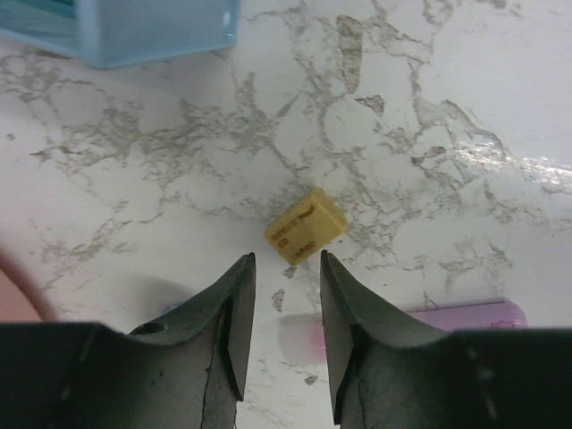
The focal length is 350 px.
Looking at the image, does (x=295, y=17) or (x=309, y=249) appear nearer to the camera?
(x=295, y=17)

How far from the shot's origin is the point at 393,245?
16.1cm

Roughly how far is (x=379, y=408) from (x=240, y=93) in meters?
0.13

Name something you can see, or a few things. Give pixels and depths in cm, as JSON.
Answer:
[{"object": "lilac-pink bar", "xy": [465, 315], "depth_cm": 15.8}, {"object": "light blue bin", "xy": [153, 30], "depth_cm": 8.9}]

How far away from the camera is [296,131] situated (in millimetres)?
149

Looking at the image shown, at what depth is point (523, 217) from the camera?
141 mm

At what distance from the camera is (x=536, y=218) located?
0.14m

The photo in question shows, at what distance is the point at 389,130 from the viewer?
13.9cm

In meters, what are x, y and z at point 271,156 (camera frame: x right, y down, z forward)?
(-0.009, -0.026, 0.156)

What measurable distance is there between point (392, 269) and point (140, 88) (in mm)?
143

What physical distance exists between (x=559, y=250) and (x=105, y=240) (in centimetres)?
22.9

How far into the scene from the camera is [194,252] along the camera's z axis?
0.19 metres

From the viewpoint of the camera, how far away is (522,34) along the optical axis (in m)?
0.12

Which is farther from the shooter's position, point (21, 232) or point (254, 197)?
point (21, 232)

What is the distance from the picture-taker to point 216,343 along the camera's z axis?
72 millimetres

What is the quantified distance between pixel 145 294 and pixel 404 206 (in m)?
0.16

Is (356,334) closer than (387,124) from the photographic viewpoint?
Yes

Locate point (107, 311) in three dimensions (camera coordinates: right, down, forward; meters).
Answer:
(-0.124, 0.065, 0.234)
